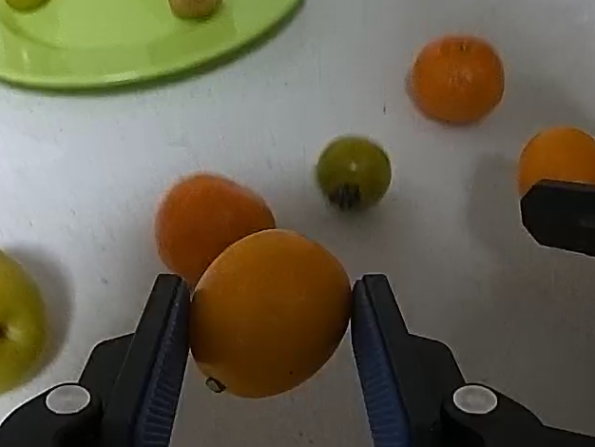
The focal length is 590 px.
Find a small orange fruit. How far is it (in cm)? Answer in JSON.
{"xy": [274, 301], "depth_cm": 10.7}
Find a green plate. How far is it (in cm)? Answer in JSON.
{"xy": [105, 29], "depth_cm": 29.8}
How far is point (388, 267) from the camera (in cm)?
20.6
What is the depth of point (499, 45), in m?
0.301
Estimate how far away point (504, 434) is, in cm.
6.7
